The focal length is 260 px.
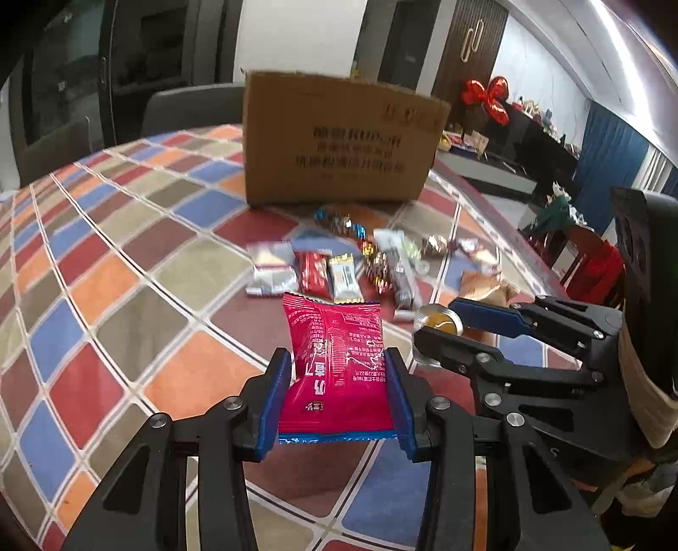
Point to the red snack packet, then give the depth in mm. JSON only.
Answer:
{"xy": [339, 360], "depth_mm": 112}

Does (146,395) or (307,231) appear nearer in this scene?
(146,395)

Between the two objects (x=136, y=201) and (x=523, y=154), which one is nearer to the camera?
(x=136, y=201)

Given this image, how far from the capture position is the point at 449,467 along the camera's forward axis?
0.050 metres

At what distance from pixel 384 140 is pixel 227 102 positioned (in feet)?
1.726

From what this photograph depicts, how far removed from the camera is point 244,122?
207 mm

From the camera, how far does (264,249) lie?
0.741 ft

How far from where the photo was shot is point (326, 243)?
0.840 feet

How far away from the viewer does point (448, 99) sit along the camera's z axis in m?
1.844

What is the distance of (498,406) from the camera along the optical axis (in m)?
0.078

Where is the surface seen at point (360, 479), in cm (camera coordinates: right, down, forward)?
(1.5, 11.4, 12.5)

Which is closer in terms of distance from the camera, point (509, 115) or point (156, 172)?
point (156, 172)

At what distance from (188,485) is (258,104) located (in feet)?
0.965

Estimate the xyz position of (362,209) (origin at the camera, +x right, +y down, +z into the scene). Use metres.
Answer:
(0.033, -0.097, 0.309)

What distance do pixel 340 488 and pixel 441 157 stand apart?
7.914 feet

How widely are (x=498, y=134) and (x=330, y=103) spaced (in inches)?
120.63

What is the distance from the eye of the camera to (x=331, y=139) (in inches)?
9.34

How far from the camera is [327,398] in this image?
103 millimetres
